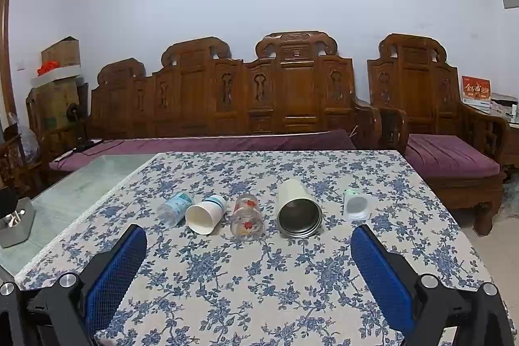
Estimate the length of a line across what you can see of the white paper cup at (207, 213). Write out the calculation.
Actual size ≈ 6.2 cm
Endpoints: (193, 204), (218, 221)
Apparent size = √((218 - 193)² + (221 - 204)²) = 30 px
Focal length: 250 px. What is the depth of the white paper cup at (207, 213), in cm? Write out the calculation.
Distance from the camera = focal length × actual size / apparent size = 250 × 6.2 / 30 = 51.7 cm
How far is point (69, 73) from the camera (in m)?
1.705
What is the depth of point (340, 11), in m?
1.346
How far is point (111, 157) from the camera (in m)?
1.095
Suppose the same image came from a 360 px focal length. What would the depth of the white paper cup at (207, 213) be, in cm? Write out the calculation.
Distance from the camera = focal length × actual size / apparent size = 360 × 6.2 / 30 = 74.4 cm
